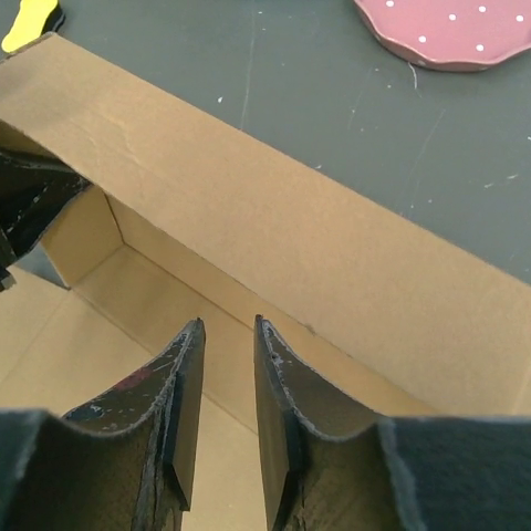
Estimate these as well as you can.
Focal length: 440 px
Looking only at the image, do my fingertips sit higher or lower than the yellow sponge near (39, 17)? lower
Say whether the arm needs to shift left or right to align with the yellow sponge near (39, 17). left
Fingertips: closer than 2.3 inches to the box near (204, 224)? yes
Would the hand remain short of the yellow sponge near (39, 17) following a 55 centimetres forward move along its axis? no
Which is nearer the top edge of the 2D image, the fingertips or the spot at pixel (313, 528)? the fingertips
